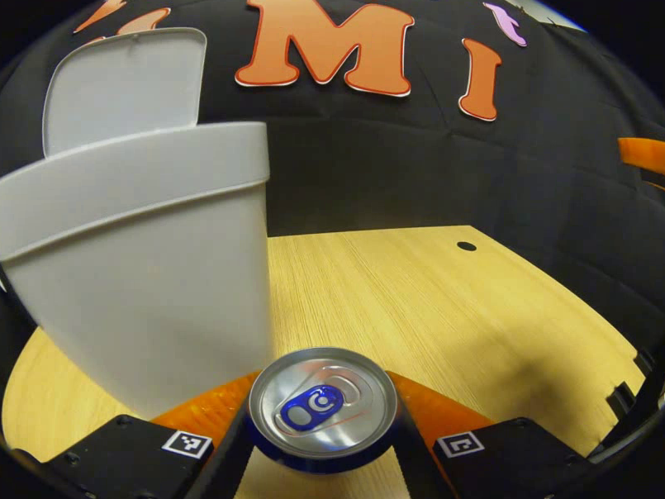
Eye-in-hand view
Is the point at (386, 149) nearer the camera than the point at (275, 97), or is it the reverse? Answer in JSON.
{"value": "point at (275, 97)"}
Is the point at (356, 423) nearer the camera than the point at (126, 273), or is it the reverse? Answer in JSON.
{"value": "point at (356, 423)"}
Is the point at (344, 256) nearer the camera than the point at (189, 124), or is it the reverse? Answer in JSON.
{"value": "point at (189, 124)"}
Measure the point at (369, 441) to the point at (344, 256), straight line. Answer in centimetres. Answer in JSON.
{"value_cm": 49.1}
